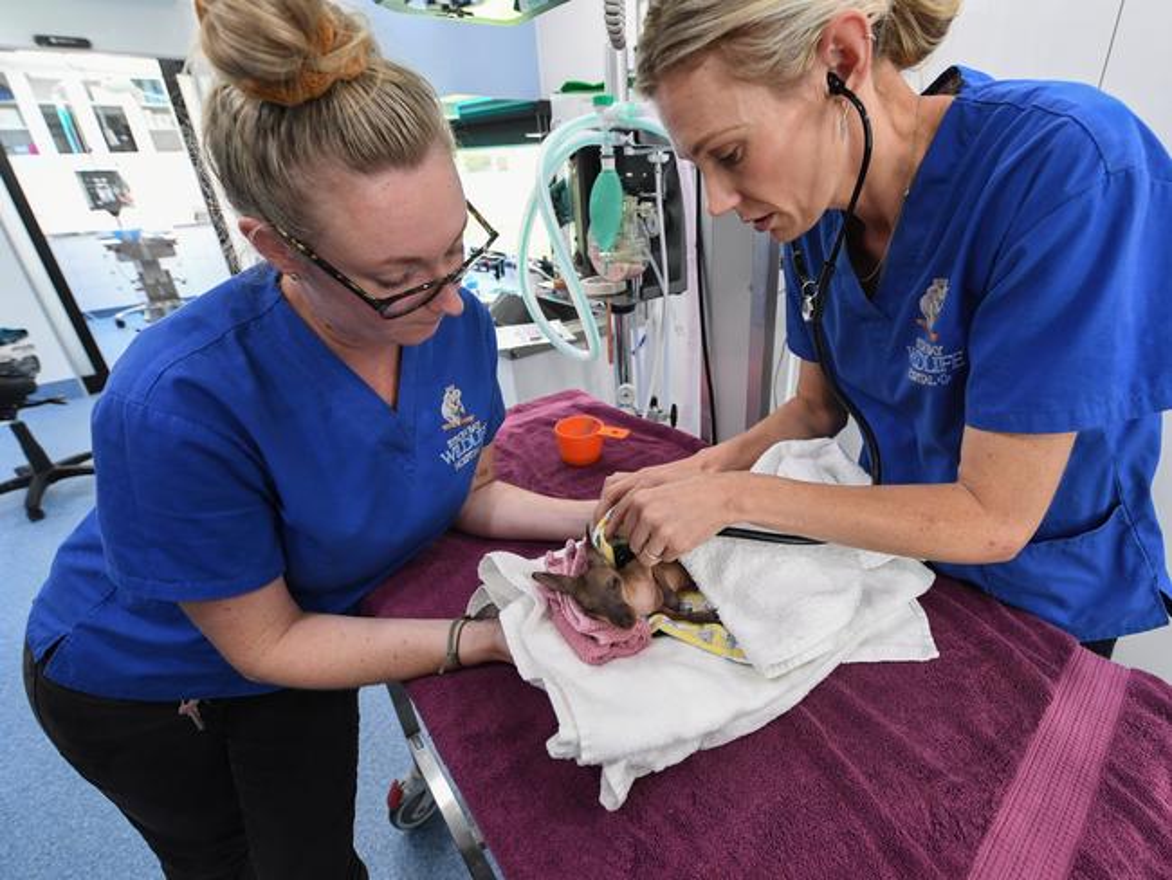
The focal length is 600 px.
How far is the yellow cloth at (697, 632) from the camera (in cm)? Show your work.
Opposite edges: (649, 619), (745, 654)
True size ≈ 12.9 cm
Size in the image = √((745 − 649)² + (654 − 619)²) = 102 px
Distance from the camera = focal length × true size ÷ size in the image = 600 × 12.9 ÷ 102 = 75.9 cm
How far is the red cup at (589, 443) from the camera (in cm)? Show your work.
Opposite edges: (553, 431), (629, 431)
True size ≈ 16.8 cm
Size in the image = 629 − 553 = 76 px
Distance from the camera = focal length × true size ÷ size in the image = 600 × 16.8 ÷ 76 = 132.6 cm
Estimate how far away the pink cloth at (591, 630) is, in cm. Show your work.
Opposite edges: (546, 554), (629, 657)
True size ≈ 16.2 cm
Size in the image = √((629 − 546)² + (657 − 554)²) = 132 px
Distance from the camera = focal length × true size ÷ size in the image = 600 × 16.2 ÷ 132 = 73.6 cm
